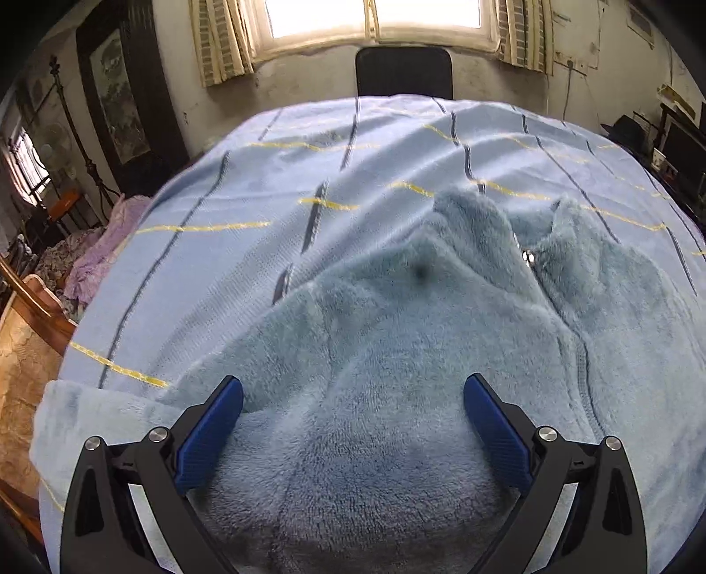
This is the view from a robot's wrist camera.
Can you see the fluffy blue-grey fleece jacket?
yes
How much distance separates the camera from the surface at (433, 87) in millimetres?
approximately 874 millimeters
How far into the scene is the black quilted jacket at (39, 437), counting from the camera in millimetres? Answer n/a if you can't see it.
n/a
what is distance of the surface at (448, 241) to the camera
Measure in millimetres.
approximately 144 millimeters
